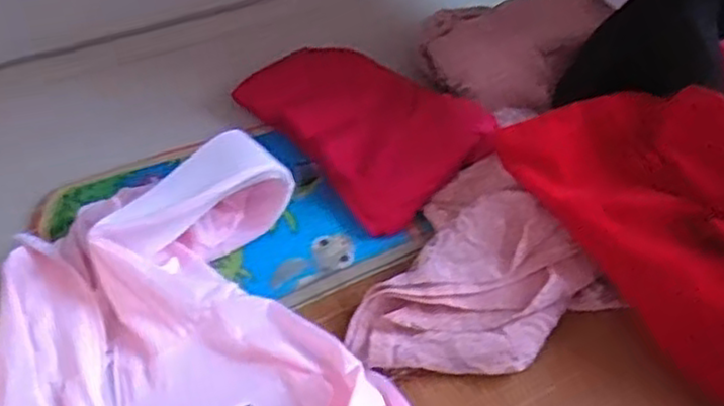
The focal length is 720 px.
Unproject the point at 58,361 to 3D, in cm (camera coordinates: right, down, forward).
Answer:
(-22.8, 11.9, 53.8)

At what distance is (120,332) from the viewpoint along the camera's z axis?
1.842 ft

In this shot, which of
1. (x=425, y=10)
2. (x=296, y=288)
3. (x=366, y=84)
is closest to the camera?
(x=296, y=288)

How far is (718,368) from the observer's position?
546 mm

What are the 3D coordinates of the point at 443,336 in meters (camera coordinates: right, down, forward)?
(0.063, 0.104, 0.557)

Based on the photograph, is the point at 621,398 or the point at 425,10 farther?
the point at 425,10

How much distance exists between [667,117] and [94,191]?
51.8cm

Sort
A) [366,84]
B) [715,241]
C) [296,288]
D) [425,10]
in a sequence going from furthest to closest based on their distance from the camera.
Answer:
[425,10], [366,84], [296,288], [715,241]

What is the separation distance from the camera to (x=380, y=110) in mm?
676

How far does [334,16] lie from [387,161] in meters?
0.346

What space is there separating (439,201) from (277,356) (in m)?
0.205

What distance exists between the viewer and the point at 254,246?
63.4 centimetres

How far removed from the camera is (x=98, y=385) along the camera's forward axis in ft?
1.750

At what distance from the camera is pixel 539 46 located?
2.389ft

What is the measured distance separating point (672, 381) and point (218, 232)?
389 mm

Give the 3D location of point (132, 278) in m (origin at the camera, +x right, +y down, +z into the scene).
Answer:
(-0.185, 0.061, 0.581)

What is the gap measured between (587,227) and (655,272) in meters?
0.061

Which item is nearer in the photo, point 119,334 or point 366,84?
point 119,334

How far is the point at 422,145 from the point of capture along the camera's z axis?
0.649 m

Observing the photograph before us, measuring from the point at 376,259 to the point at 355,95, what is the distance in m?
0.172

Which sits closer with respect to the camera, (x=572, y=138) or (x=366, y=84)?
(x=572, y=138)

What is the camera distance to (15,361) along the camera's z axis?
533 millimetres

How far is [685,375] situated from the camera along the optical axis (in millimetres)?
557
